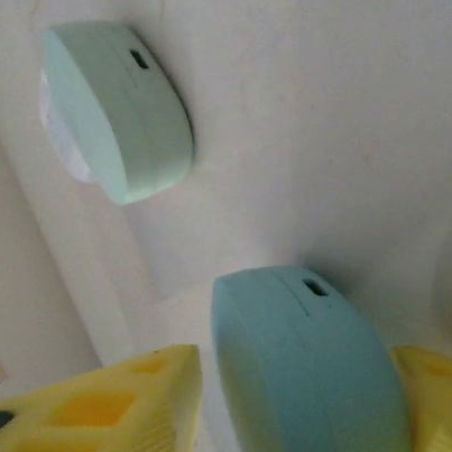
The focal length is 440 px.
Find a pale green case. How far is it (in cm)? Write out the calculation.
Position in the image: (118, 108)
Opposite edges: (68, 24), (153, 194)
Size in pixels = √((153 − 68)² + (194 − 24)²) = 190 px
Real size ≈ 5.5 cm
Depth = focal length × real size / size in pixels = 440 × 5.5 / 190 = 12.7 cm
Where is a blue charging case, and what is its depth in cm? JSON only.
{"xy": [308, 378], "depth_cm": 6.9}
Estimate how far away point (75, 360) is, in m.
0.68
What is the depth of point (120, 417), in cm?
6.3
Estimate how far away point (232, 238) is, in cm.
13.7
